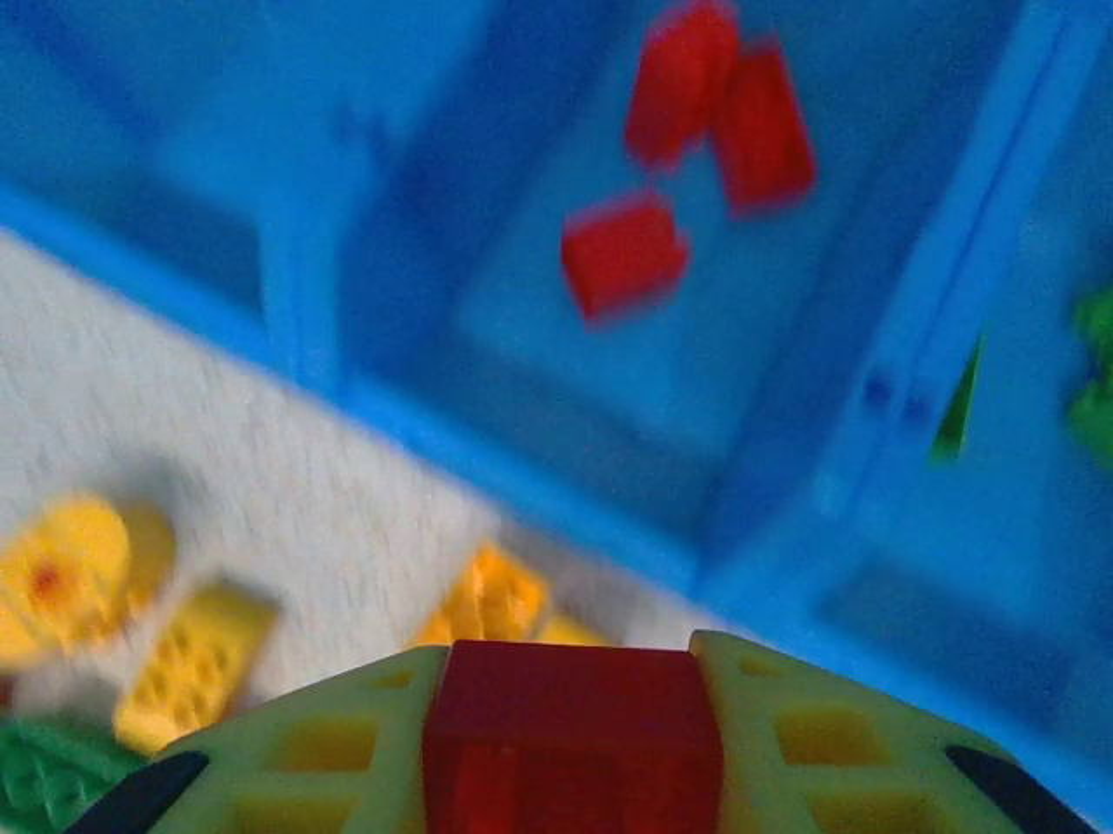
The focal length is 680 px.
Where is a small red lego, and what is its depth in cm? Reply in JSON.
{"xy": [759, 131], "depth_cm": 27.4}
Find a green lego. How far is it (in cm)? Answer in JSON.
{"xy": [59, 763], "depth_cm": 23.0}
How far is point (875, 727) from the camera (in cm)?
6.6
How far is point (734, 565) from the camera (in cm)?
18.8
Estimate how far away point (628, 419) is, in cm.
27.3
